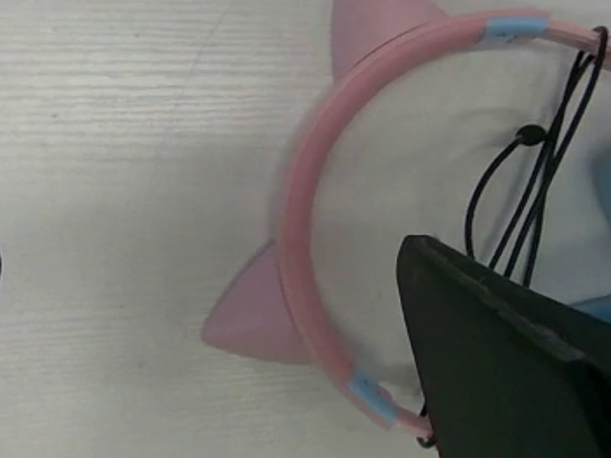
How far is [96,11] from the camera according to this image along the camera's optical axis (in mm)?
267

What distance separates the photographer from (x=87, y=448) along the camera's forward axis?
0.291m

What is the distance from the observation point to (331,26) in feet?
0.928

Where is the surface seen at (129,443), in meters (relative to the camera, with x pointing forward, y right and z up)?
(0.293, -0.076, -0.092)

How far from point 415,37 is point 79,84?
136 millimetres

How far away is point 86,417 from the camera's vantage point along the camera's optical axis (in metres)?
0.289

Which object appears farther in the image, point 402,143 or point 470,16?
point 402,143

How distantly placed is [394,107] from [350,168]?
0.032 metres

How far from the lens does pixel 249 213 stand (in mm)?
288

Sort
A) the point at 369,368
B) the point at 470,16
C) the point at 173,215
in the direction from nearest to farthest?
the point at 470,16 → the point at 173,215 → the point at 369,368

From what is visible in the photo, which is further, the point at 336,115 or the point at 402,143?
the point at 402,143

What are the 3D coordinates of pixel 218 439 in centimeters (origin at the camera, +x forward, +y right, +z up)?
(29.9, -3.8, -9.0)

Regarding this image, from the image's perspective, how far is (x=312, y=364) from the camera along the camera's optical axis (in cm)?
30.1

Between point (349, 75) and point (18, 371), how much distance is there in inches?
7.27

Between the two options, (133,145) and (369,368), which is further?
(369,368)

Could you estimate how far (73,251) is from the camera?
279mm

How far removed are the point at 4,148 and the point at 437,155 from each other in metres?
0.183

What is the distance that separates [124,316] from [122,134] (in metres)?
0.077

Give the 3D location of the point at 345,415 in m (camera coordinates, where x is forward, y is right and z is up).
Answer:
(0.307, 0.016, -0.080)

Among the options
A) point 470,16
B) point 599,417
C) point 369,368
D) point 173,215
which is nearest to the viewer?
point 599,417

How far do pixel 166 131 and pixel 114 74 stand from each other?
0.032 m

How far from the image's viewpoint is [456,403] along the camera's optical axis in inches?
4.76

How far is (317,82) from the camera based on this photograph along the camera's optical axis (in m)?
0.285
